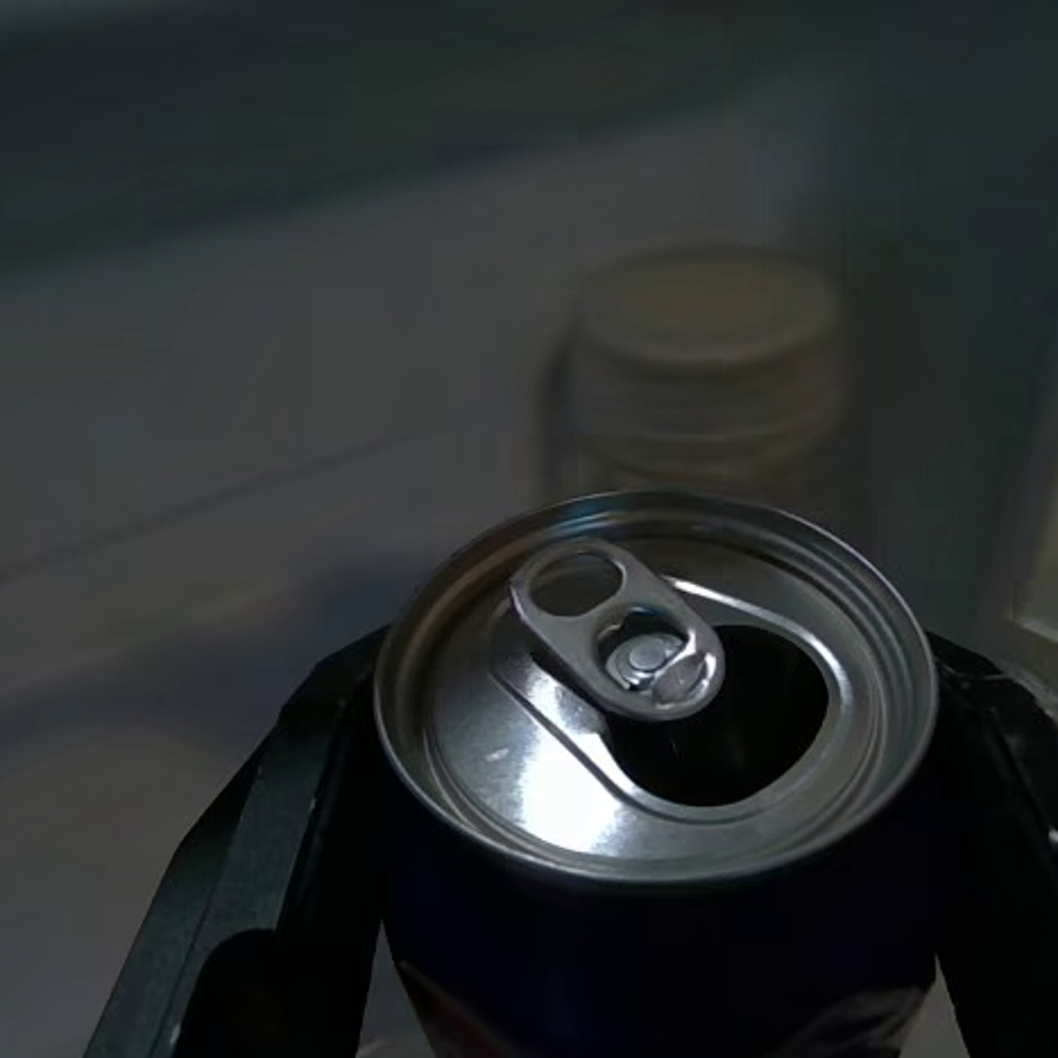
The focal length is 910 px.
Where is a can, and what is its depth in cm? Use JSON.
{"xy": [646, 746], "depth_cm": 7.6}
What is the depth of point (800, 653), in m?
0.08
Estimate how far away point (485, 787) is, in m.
0.07
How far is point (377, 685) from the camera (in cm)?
7.8
